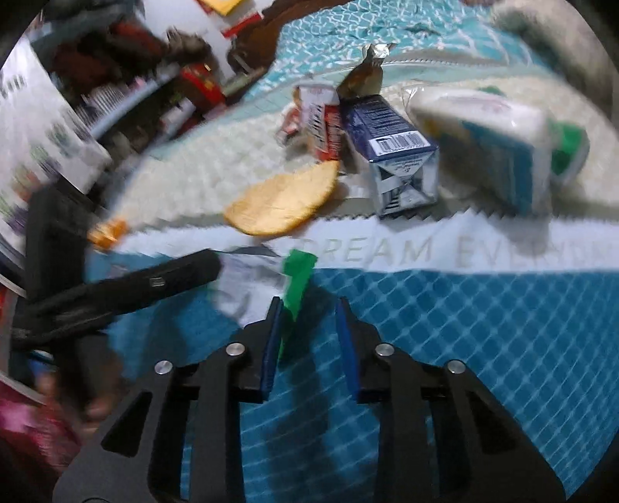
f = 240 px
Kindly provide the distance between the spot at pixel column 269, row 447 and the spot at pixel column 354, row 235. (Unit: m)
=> 0.157 m
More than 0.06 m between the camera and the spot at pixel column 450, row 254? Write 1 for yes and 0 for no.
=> 1
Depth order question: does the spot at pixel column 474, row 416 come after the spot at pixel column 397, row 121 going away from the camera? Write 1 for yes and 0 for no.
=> 0
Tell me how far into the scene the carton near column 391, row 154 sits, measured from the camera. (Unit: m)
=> 0.126 m
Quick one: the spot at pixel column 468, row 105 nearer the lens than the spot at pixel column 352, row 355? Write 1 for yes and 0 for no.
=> 0
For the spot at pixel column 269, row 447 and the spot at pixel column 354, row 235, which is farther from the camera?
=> The spot at pixel column 354, row 235
